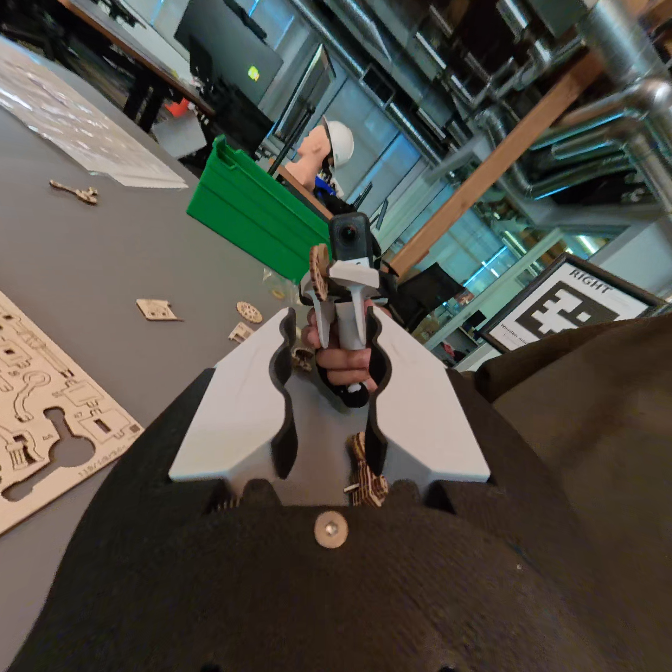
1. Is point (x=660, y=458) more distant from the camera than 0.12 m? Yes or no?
yes
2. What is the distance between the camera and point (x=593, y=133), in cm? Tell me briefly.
In this image, the depth of point (x=593, y=133) is roughly 214.0 cm.
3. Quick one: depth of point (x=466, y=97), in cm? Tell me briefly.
The distance between the lens and point (x=466, y=97) is 354.6 cm.
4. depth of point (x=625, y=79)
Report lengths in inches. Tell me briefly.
The estimated depth of point (x=625, y=79) from the camera is 73.4 in.
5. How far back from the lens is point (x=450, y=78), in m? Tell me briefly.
Point (x=450, y=78) has a depth from the camera of 3.495 m.
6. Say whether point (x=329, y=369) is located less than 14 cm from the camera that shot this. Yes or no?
no
